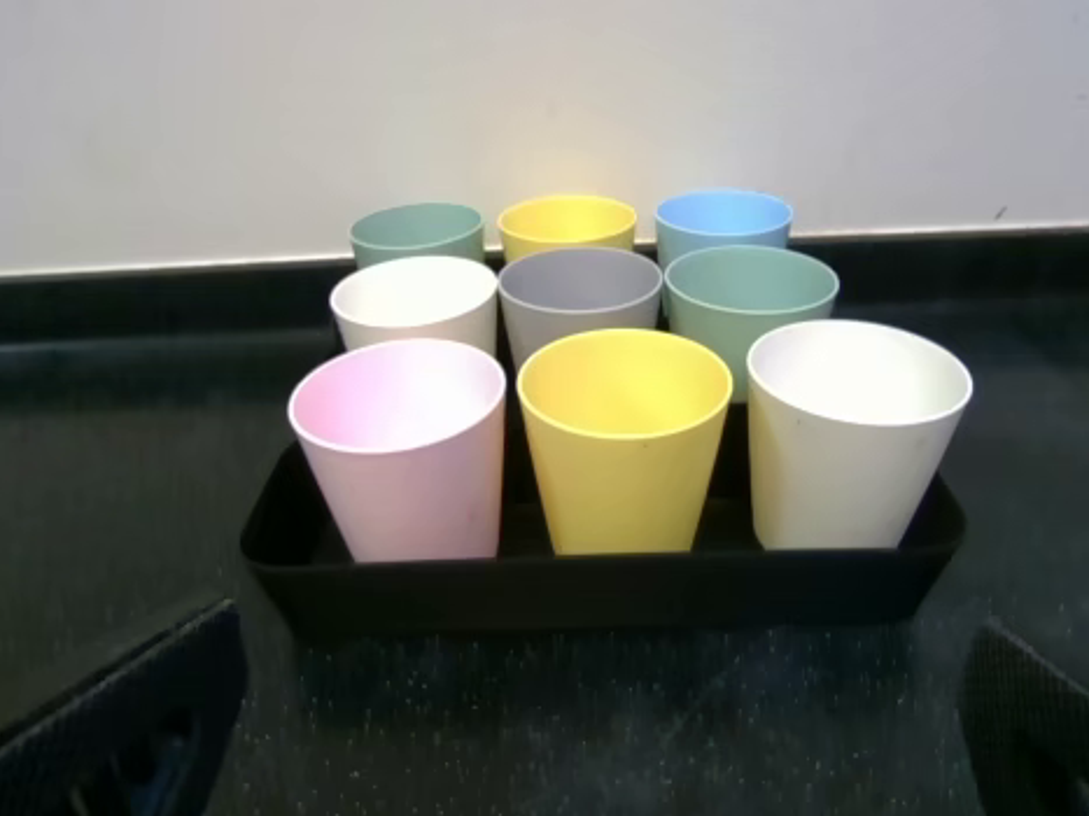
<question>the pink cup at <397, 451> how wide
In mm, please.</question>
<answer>65 mm</answer>
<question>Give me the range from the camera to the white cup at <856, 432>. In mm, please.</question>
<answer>238 mm</answer>
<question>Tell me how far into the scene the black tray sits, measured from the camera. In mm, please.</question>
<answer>270 mm</answer>
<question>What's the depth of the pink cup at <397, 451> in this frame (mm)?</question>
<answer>238 mm</answer>
